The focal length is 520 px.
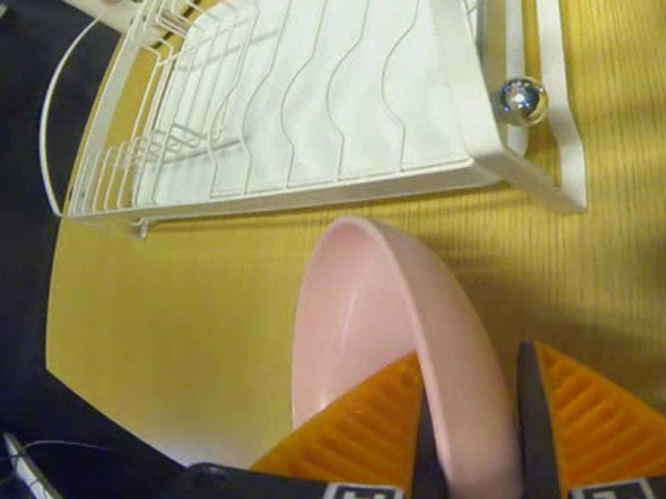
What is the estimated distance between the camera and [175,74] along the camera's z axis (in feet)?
1.67

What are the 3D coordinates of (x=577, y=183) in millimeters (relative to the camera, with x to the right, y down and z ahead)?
(105, -31, 203)

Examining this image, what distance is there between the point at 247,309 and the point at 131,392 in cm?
23.4

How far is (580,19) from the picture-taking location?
0.21 meters

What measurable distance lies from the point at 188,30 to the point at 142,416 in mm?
457

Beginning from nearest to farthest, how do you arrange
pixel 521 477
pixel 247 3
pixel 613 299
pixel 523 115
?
pixel 521 477 → pixel 523 115 → pixel 613 299 → pixel 247 3

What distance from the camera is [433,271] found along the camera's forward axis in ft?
0.44

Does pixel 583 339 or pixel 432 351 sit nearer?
pixel 432 351

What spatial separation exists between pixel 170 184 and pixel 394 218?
0.890ft

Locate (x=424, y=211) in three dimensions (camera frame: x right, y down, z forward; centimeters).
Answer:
(4.7, -2.2, 26.3)

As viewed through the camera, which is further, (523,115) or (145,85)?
(145,85)

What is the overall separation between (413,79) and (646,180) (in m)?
0.15

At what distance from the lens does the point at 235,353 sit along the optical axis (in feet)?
1.18

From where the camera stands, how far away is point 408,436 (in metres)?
0.10

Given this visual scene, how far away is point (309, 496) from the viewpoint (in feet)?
0.26

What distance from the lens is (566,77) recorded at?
0.691ft

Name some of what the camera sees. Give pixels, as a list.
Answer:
- pink plate (389, 329)
- white wire dish rack (326, 46)

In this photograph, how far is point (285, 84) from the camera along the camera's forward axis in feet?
1.21
